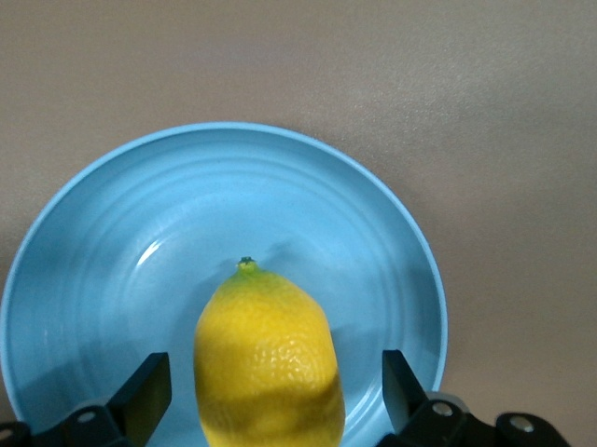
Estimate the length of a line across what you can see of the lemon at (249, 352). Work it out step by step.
Physical size ~ 5.4 cm
Opposite edges: (194, 352), (335, 352)
Size in the image = 335 - 194 = 141 px
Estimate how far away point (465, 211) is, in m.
0.185
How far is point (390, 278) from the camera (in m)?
0.170
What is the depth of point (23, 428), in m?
0.098
